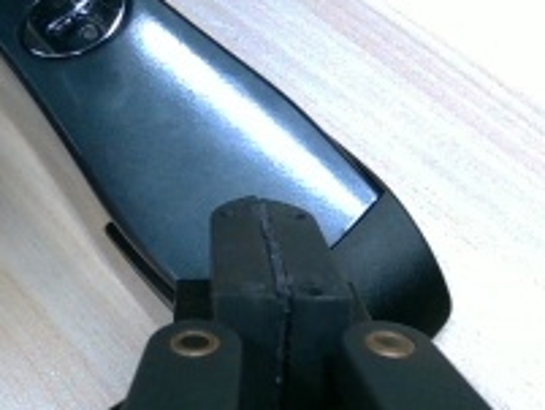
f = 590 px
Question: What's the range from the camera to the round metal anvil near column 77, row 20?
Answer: 0.138 metres

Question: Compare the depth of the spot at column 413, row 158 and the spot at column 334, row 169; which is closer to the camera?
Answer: the spot at column 334, row 169

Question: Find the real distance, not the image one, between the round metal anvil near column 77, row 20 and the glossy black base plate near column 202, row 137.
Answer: 0.046 metres

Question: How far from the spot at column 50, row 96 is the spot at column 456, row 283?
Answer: 0.099 metres

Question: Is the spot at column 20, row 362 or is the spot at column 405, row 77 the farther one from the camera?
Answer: the spot at column 405, row 77

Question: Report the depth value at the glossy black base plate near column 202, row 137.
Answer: 0.125 metres

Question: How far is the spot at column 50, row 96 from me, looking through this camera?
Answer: 0.130 metres

